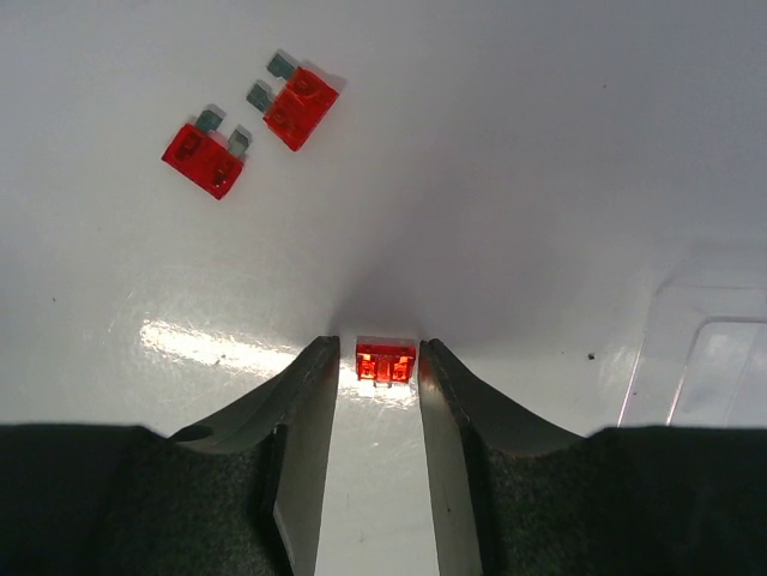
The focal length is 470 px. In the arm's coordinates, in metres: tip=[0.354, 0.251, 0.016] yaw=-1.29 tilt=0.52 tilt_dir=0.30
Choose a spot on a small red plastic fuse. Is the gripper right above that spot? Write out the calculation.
Small red plastic fuse: at (385, 359)
Where the gripper would land: (369, 348)
Offset right in the picture ≈ 0.005 m
Offset up in the picture ≈ -0.002 m
Picture right, in the arm's axes = (cos(yaw), sin(yaw)) = (cos(-1.29), sin(-1.29)) = (0.277, -0.961)
Picture up, in the arm's axes = (-sin(yaw), cos(yaw)) = (0.961, 0.277)
Move = offset right × picture right + offset up × picture up = 0.005 × (0.277, -0.961) + (-0.002) × (0.961, 0.277) = (-0.001, -0.005) m
New position = tip + move = (0.354, 0.251) + (-0.001, -0.005) = (0.353, 0.246) m
Distance to move = √((-0.001)² + (-0.005)²) = 0.005 m
Lined up (within 0.02 m)? 0.005 < 0.02, so yes
